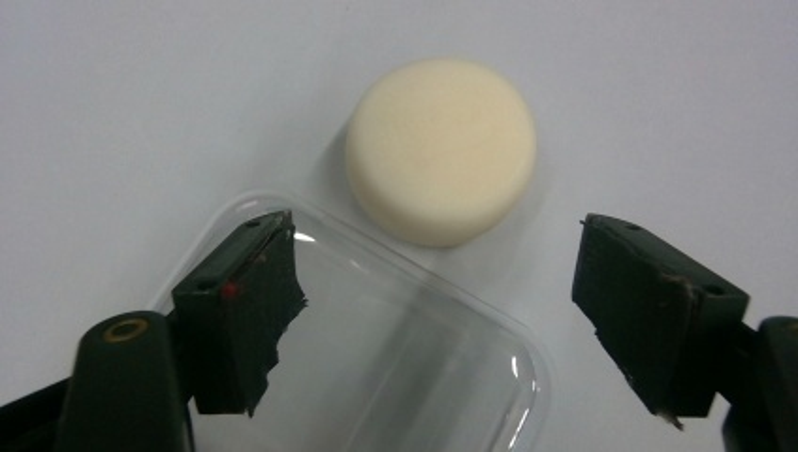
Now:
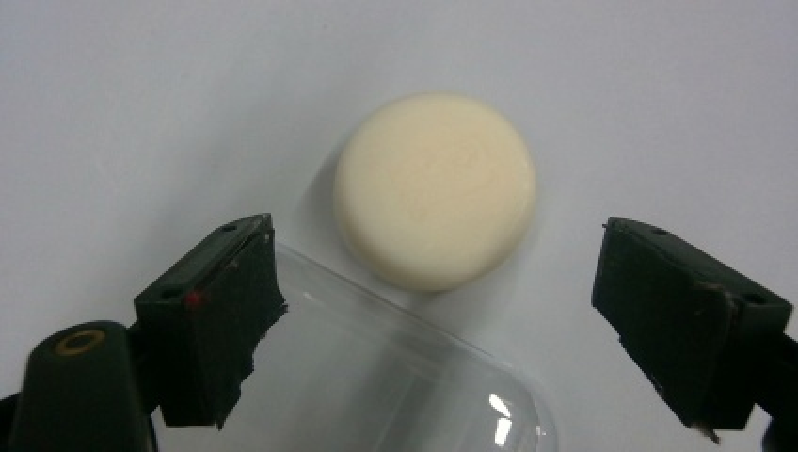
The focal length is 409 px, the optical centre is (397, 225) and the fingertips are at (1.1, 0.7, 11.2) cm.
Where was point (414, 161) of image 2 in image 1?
[422, 116]
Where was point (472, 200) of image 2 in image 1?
[474, 153]
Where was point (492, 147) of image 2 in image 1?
[495, 107]
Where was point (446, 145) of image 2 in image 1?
[453, 104]
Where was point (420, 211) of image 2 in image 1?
[426, 161]
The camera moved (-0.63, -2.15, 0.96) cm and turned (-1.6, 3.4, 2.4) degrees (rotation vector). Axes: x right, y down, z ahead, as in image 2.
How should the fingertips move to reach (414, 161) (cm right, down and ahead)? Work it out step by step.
Match in image 1: (422, 116)
Lens distortion: small
With the camera's turn undone = (422, 116) rotated by (1.6, -3.4, -2.4) degrees = (393, 103)
Disparity in y = 103 - 161 = -58 px
Pixels from centre = 103 - 225 = -122 px
Depth = (focal length · move down - pixels from centre · move ahead) / disparity = (409 · (-2.15) - (-122) · 0.96) / (-58) = (-879.35 - (-117.12)) / (-58) = -762.23 / (-58) = 13.1 cm
Right of the camera = (x - centre x) · depth / focal length = (414 - 397) · 13.1 / 409 = 0.5 cm
Down from the camera = (y - centre y) · depth / focal length = (161 - 225) · 13.1 / 409 = -2.0 cm
Offset = (right, down, depth) - fingertips = (0.5, -2.0, 13.1) - (1.1, 0.7, 11.2) = (-0.6, -2.7, 1.9) cm
If I closed now, would that point be between the fingertips? no
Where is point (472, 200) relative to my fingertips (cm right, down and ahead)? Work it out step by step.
Match in image 1: (474, 153)
Lens distortion: small
With the camera's turn undone = (474, 153) rotated by (1.6, -3.4, -2.4) degrees = (446, 139)
Disparity in y = 139 - 200 = -61 px
Pixels from centre = 139 - 225 = -86 px
Depth = (focal length · move down - pixels from centre · move ahead) / disparity = (409 · (-2.15) - (-86) · 0.96) / (-61) = (-879.35 - (-82.56)) / (-61) = -796.79 / (-61) = 13.1 cm
Right of the camera = (x - centre x) · depth / focal length = (472 - 397) · 13.1 / 409 = 2.4 cm
Down from the camera = (y - centre y) · depth / focal length = (200 - 225) · 13.1 / 409 = -0.8 cm
Offset = (right, down, depth) - fingertips = (2.4, -0.8, 13.1) - (1.1, 0.7, 11.2) = (1.3, -1.5, 1.9) cm
If I closed now, would that point be between the fingertips? no
